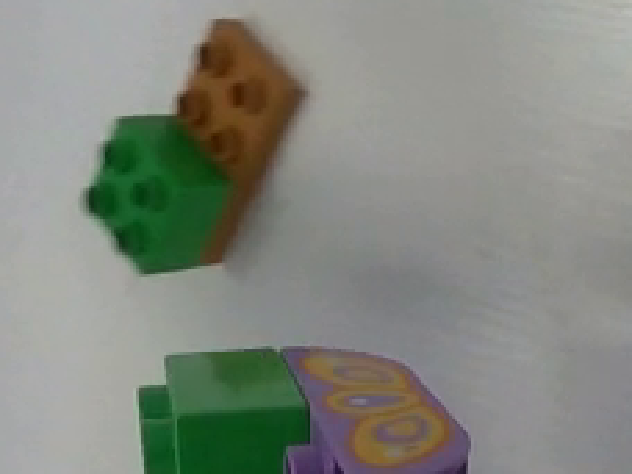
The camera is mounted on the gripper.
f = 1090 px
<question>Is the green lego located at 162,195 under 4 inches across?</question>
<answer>yep</answer>
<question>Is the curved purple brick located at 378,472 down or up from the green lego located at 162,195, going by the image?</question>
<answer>down</answer>
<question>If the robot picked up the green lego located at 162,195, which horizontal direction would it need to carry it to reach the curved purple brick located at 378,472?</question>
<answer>right</answer>
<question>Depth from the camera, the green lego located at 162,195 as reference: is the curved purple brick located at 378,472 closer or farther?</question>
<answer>closer</answer>
